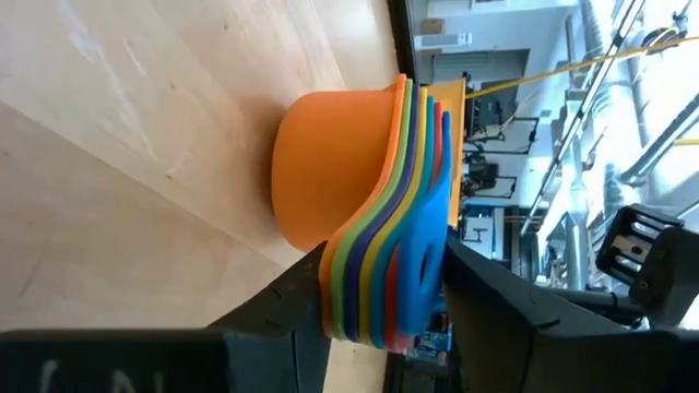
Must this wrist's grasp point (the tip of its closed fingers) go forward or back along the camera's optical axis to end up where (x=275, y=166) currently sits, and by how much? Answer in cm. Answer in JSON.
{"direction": "forward", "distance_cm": 2.3}

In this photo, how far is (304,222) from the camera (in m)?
0.135

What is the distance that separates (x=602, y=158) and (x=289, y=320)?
416.2 cm

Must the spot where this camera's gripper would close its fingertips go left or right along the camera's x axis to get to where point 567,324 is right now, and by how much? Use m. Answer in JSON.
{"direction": "right", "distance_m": 0.026}

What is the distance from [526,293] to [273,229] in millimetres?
94

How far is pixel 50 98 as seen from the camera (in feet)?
0.207

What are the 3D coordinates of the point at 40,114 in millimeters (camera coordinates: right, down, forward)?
(-55, -15, 62)

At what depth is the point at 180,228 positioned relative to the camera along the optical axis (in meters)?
0.092

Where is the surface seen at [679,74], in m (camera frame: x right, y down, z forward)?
(2.816, -1.079, 3.016)

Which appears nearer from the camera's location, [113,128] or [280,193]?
[113,128]

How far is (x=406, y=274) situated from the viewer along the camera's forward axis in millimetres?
83

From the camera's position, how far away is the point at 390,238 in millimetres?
85

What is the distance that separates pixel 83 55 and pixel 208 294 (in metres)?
0.066

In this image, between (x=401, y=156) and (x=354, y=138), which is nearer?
(x=401, y=156)

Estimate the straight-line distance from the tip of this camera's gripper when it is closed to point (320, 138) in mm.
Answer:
53

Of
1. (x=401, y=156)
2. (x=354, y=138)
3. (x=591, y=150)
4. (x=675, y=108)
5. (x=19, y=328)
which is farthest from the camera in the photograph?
(x=591, y=150)

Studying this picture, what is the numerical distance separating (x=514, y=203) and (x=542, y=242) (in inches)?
19.73

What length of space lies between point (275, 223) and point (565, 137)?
4.134 m

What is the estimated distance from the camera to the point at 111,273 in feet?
0.247

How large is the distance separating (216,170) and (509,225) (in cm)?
401.4

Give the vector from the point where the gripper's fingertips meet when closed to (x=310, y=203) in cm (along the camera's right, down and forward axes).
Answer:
(-2.6, -1.8, 2.2)

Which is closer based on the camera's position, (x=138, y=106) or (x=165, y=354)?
(x=165, y=354)

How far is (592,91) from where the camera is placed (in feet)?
11.306

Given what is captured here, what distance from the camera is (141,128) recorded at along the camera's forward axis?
8.0cm

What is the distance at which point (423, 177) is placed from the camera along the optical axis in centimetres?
10.3

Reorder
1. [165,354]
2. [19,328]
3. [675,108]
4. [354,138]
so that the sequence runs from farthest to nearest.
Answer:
[675,108], [354,138], [19,328], [165,354]

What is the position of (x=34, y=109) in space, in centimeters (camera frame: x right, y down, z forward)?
(-5.5, -1.6, 6.1)
